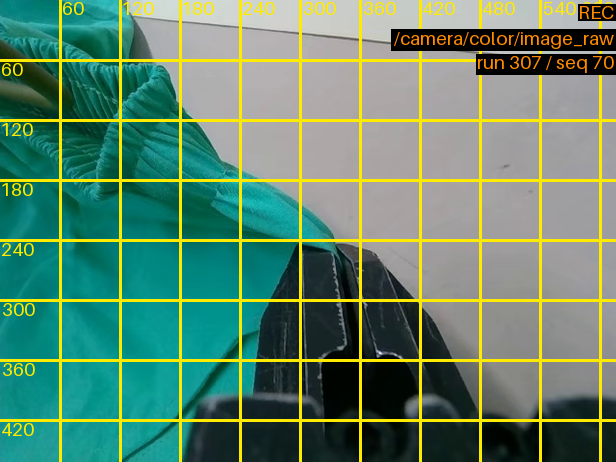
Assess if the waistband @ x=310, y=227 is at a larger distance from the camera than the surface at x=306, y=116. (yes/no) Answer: No
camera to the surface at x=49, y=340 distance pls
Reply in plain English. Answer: By my estimate, the surface at x=49, y=340 is 0.151 m from the camera.
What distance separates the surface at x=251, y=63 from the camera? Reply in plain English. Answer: In this image, the depth of the surface at x=251, y=63 is roughly 0.267 m.
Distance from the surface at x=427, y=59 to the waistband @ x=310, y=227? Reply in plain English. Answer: The estimated distance from the surface at x=427, y=59 to the waistband @ x=310, y=227 is 0.183 m.
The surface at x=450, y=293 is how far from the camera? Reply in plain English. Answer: In this image, the depth of the surface at x=450, y=293 is roughly 0.140 m.
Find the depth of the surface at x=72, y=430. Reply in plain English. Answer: The distance between the lens and the surface at x=72, y=430 is 0.131 m.
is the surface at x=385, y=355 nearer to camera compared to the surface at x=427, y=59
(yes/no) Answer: Yes
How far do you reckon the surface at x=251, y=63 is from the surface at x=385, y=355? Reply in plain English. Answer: In the real scene, the surface at x=251, y=63 and the surface at x=385, y=355 are separated by 0.254 m, point to point.
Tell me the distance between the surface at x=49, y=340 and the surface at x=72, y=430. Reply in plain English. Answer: From the surface at x=49, y=340 to the surface at x=72, y=430 it is 0.039 m.
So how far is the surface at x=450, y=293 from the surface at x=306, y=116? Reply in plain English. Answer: The distance separating the surface at x=450, y=293 and the surface at x=306, y=116 is roughly 0.130 m.
